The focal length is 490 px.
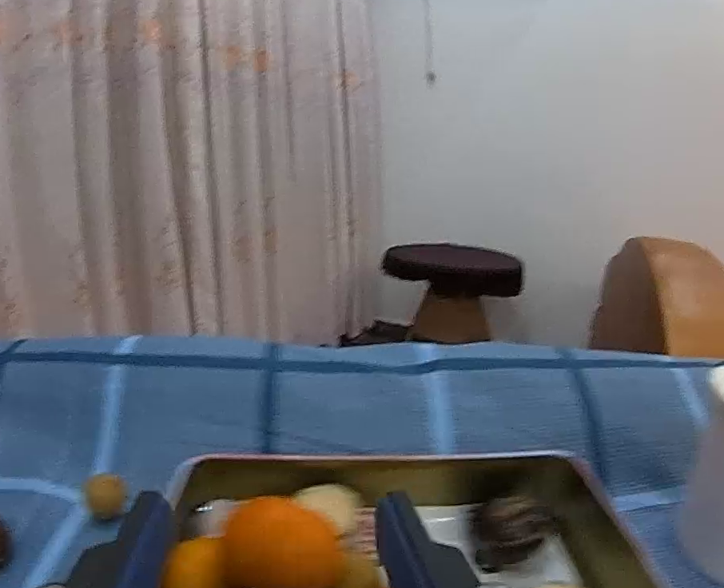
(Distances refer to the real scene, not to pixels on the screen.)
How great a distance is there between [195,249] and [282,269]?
53.2cm

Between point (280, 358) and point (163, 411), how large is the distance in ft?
0.27

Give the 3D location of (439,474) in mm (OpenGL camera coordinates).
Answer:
(41, -88, -232)

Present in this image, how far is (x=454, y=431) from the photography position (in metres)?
0.28

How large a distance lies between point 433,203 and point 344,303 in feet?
2.34

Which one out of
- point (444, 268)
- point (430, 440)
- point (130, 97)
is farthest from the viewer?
point (444, 268)

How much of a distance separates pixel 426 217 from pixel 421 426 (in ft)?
7.67

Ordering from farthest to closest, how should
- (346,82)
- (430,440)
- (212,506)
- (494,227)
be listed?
(494,227) → (346,82) → (430,440) → (212,506)

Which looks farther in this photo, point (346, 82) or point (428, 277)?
point (346, 82)

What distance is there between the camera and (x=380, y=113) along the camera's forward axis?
2.50 m

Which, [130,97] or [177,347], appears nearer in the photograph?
[177,347]

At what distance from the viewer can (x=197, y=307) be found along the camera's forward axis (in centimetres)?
146.7

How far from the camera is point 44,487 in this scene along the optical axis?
0.23 meters

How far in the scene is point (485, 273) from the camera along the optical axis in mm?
1938

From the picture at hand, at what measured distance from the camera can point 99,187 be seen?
3.746 feet

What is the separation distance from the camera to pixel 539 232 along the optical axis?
2343 millimetres

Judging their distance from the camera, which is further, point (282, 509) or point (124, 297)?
point (124, 297)

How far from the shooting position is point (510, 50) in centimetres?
215.0

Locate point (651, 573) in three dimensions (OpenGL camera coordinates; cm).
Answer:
(12.1, -9.9, -14.5)

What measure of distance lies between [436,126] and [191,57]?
1.41 meters

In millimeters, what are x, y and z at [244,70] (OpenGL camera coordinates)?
(-371, 803, -1572)

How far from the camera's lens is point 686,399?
0.30 m

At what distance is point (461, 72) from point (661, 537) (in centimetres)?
244.2
